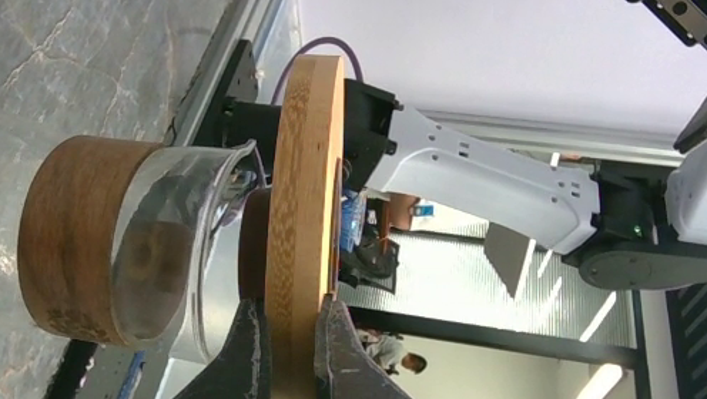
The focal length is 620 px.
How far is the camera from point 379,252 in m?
4.359

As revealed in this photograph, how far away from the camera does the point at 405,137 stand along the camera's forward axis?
512 millimetres

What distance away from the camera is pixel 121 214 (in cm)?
17.2

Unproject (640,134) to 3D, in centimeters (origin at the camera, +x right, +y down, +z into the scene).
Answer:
(39.4, -8.8, 88.7)

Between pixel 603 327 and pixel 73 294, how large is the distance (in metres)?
4.707

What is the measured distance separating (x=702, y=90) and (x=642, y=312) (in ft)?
13.078

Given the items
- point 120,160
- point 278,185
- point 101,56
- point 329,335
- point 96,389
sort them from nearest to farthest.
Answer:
1. point 329,335
2. point 278,185
3. point 120,160
4. point 101,56
5. point 96,389

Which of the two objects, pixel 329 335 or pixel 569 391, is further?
pixel 569 391

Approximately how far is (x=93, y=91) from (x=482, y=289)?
4.408 m

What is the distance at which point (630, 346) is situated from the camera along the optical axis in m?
4.373

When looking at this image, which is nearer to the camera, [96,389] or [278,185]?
[278,185]

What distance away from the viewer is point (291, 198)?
0.132 m

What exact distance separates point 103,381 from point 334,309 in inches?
12.59

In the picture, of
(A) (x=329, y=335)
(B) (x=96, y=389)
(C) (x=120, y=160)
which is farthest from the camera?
(B) (x=96, y=389)

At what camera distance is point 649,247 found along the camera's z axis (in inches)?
20.48

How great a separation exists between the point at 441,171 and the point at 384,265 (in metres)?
3.956

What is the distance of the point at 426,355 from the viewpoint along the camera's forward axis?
15.359 ft

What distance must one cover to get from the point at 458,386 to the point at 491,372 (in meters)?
0.261

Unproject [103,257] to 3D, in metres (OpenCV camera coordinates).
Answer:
(-0.071, 0.016, 0.169)

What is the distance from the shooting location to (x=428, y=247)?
184.01 inches

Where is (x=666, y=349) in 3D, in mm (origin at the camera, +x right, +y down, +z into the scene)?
(2114, 1028, 4300)

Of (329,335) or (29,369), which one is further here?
(29,369)

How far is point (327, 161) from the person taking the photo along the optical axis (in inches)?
5.35
